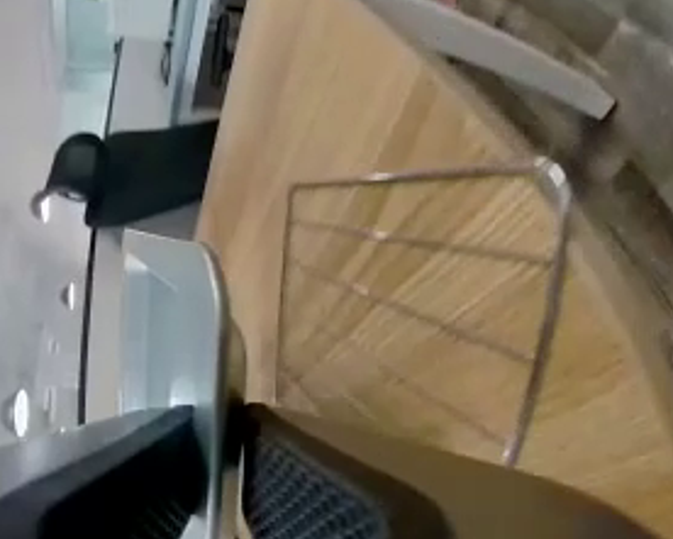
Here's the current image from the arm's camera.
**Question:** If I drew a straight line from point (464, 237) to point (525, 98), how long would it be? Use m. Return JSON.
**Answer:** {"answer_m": 0.905}

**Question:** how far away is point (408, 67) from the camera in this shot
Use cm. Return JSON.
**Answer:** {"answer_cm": 17.1}

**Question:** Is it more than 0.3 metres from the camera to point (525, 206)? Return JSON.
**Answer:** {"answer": false}

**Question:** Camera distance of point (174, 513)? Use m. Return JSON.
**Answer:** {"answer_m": 0.090}

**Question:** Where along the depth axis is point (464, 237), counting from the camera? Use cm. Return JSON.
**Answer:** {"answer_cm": 15.3}

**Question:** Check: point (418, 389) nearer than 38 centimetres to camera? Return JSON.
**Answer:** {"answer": true}

